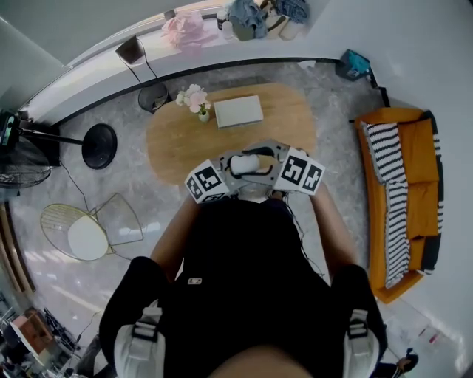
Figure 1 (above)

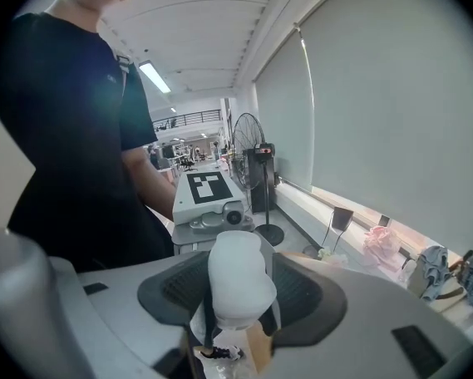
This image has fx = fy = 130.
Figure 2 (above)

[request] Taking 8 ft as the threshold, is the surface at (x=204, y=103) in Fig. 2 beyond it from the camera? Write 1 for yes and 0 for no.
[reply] 1
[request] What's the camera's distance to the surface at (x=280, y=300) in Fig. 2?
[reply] The camera is 0.3 ft from the surface at (x=280, y=300) in Fig. 2.
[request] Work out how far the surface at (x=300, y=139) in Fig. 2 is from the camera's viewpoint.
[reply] I'd estimate 4.6 ft.
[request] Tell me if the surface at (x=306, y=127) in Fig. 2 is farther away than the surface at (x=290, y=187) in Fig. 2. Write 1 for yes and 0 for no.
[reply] 0
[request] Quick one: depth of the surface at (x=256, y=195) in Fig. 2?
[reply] It's about 6.5 ft away.
